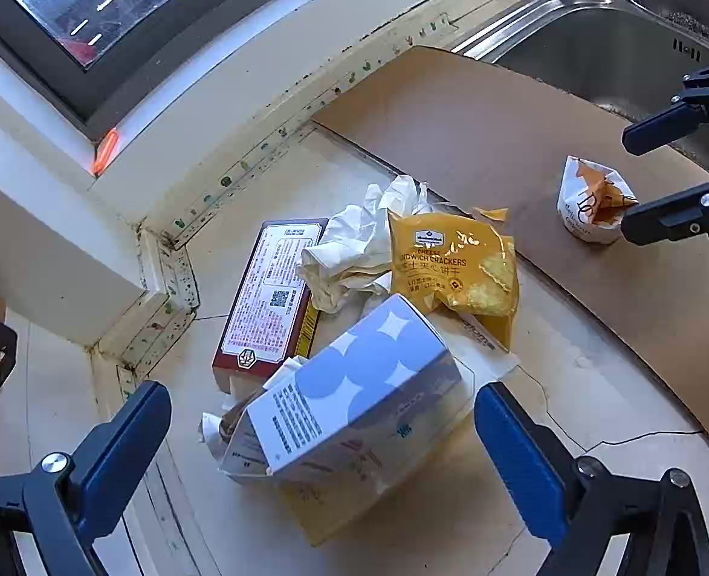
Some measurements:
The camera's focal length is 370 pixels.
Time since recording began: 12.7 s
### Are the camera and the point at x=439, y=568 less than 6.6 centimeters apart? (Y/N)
N

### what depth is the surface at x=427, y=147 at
Approximately 27.7 centimeters

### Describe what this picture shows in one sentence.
Robot gripper fingers reach in around a pile of boxes, crumpled paper and a yellow cracker packet on a pale surface, with a sheet of brown board and a metal sink nearby.

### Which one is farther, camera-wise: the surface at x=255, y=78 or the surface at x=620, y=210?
The surface at x=255, y=78

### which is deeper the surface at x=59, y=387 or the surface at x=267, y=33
The surface at x=267, y=33

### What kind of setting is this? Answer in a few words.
A pale counter beside a sink

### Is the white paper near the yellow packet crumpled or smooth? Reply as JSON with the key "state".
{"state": "crumpled"}

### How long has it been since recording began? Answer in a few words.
12.7 s

